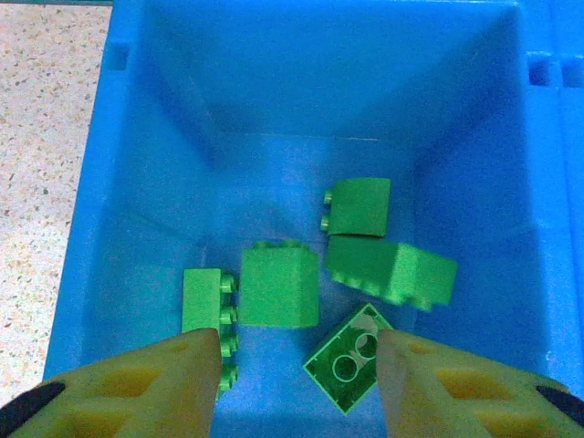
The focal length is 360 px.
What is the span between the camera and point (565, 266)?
0.336ft

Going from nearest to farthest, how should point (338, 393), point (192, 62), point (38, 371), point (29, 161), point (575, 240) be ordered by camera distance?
point (575, 240) < point (192, 62) < point (338, 393) < point (38, 371) < point (29, 161)

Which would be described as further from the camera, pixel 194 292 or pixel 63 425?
pixel 194 292

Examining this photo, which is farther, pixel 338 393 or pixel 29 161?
pixel 29 161

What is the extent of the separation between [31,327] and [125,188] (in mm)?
153

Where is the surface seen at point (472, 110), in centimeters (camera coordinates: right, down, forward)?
(7.6, -4.6, 14.9)

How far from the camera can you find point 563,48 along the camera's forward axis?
0.117m

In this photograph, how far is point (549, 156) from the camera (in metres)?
0.110

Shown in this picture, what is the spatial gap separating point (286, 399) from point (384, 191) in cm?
12.8

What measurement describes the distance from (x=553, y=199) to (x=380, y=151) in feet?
0.402

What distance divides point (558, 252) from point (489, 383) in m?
0.060

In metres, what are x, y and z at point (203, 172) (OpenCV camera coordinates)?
(-0.051, -0.026, 0.205)

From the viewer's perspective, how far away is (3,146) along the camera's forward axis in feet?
0.776

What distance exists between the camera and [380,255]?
0.150 meters

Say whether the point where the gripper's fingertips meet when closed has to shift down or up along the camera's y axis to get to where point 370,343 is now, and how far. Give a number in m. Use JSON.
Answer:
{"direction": "down", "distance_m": 0.031}

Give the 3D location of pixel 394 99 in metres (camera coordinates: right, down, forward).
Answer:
(0.051, -0.059, 0.176)

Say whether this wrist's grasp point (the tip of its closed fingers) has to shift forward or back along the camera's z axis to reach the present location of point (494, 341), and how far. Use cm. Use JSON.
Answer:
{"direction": "forward", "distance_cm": 3.1}

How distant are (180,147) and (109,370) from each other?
0.121 meters

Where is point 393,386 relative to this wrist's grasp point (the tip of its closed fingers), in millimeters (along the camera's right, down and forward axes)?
(21, 3, -16)

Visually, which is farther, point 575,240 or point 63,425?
point 575,240

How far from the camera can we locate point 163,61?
0.145 m

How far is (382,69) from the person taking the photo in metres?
0.156

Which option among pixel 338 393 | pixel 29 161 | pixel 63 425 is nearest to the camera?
pixel 63 425

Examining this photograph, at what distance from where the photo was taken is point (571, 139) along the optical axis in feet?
0.364

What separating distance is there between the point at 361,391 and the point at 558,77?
157mm

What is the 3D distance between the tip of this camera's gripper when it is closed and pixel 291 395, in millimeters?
124

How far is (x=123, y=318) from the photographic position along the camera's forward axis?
0.423ft
